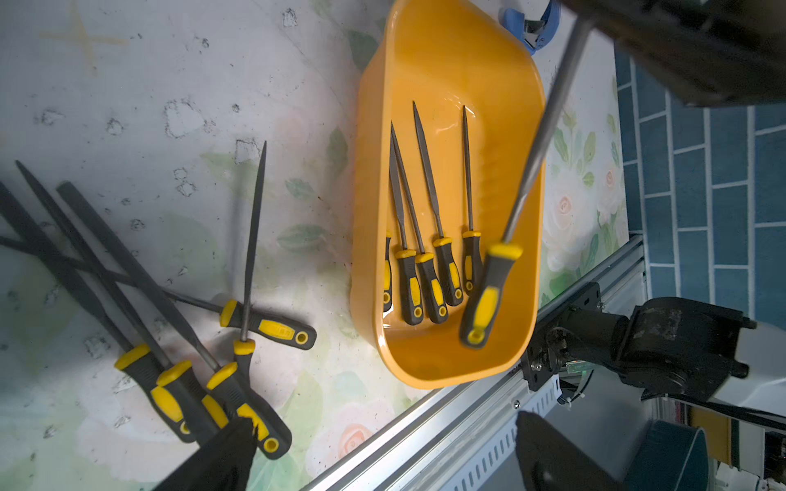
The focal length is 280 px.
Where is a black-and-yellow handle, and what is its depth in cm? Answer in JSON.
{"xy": [227, 384], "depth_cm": 15.6}
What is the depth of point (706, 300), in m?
0.48
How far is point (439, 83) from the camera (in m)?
0.24
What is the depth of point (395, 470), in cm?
24.9
